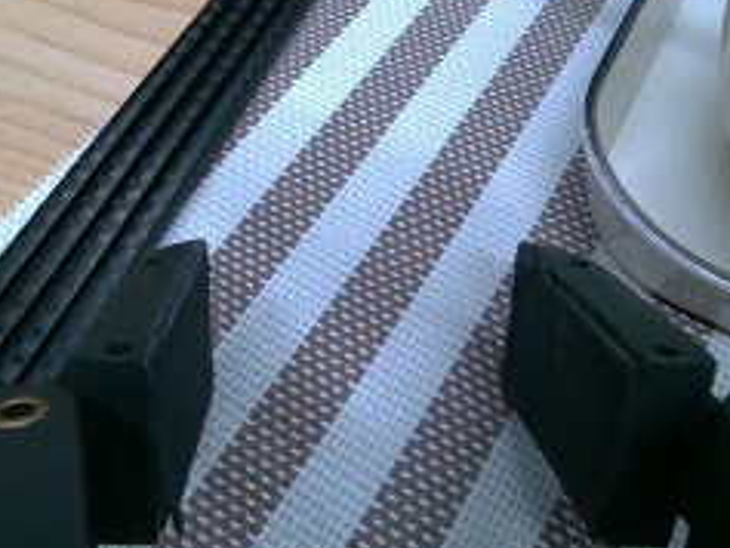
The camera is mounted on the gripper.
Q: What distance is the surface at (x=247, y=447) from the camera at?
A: 10 cm
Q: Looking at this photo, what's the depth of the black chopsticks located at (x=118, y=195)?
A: 12 cm
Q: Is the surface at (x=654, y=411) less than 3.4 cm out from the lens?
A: no
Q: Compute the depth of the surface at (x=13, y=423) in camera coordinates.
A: 6 cm
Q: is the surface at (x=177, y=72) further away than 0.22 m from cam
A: no
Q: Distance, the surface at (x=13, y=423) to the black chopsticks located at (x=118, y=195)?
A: 7 cm
